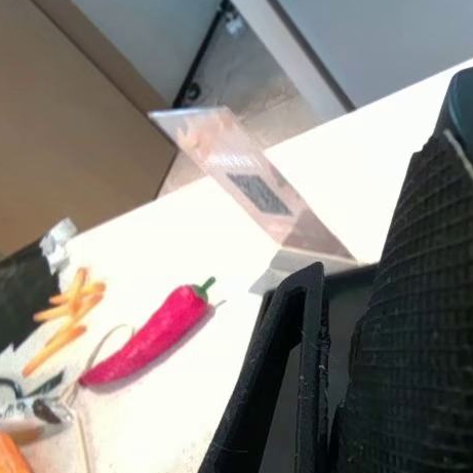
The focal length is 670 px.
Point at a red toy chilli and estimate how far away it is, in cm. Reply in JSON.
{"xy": [182, 309], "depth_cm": 57.3}
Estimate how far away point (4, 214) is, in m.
2.357
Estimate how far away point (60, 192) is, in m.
2.571
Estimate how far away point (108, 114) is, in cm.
284.1
